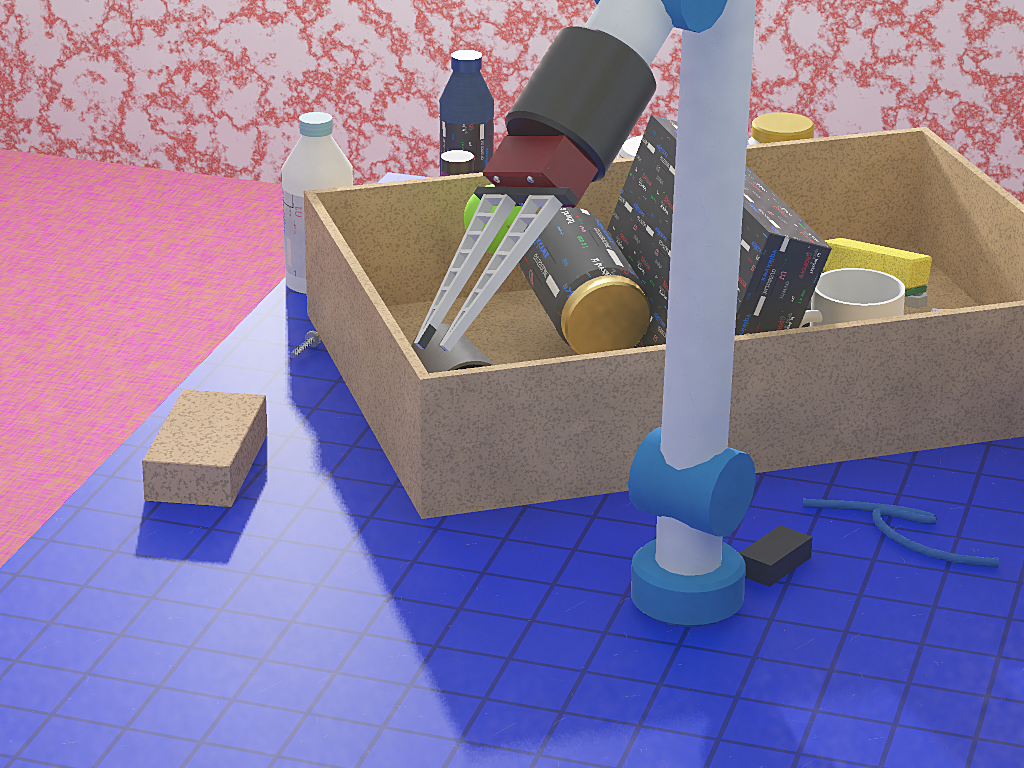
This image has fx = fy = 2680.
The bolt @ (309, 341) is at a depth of 235 cm.
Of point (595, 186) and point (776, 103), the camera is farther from point (776, 103).
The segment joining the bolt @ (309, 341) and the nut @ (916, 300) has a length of 55 cm.
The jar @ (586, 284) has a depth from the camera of 222 cm.
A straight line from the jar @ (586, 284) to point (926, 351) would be 29 cm long.
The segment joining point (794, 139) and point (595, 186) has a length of 21 cm.
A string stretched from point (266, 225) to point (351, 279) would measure 275 cm.
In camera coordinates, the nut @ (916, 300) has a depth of 243 cm.
